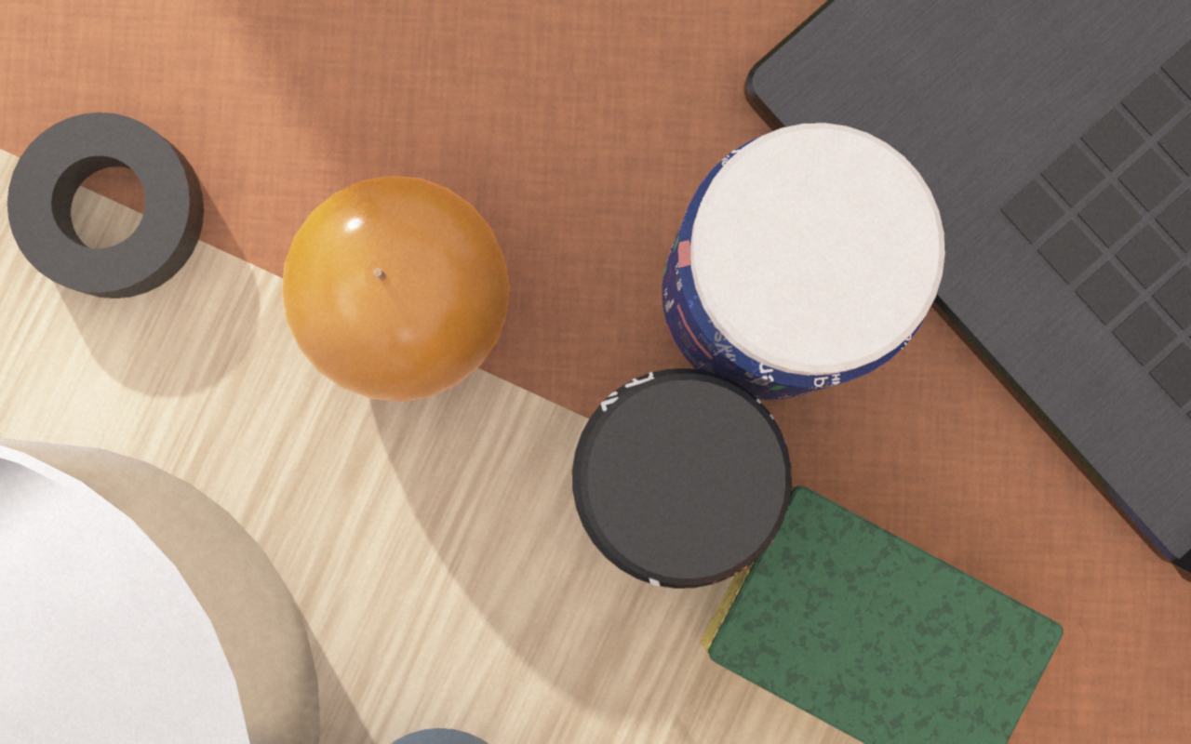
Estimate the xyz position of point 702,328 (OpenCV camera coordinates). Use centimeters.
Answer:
(3.0, -1.2, 41.4)

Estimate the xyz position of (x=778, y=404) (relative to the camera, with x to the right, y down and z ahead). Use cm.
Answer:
(6.4, 1.1, 51.1)

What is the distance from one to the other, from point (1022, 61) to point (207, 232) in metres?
0.293

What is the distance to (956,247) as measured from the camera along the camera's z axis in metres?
0.503

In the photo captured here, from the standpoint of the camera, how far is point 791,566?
1.547 feet

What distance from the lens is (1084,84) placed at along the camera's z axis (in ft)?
1.661

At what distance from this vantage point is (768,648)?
0.470 m

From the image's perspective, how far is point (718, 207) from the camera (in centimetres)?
39.6

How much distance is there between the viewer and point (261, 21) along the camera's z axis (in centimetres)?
51.8

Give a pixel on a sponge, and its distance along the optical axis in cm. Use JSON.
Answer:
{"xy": [878, 633], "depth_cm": 47.1}

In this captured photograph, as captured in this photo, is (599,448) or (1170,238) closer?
(599,448)

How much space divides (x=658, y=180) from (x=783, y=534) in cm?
13.4

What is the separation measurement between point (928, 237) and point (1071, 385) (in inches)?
5.25

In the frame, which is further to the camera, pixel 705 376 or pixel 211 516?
pixel 211 516

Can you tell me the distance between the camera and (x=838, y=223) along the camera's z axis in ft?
1.301

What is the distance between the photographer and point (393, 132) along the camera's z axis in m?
0.516

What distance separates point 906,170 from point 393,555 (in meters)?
0.225

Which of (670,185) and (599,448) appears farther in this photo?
(670,185)
